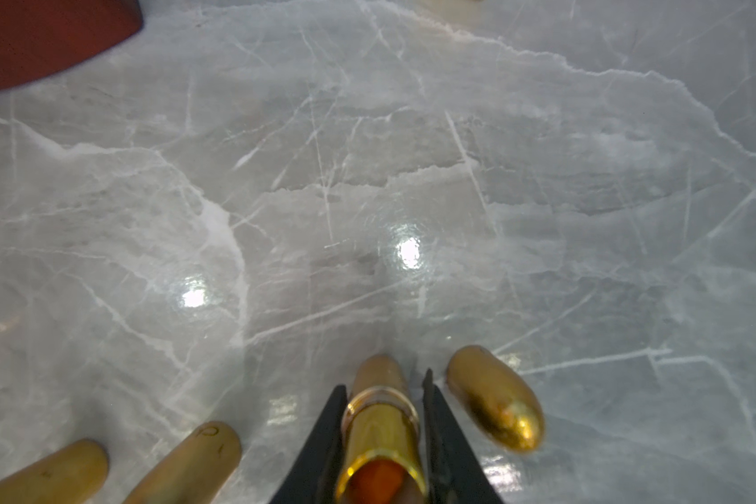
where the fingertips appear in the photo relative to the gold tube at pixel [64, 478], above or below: above
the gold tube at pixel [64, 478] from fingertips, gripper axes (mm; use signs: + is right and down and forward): [-98, +15, -14]
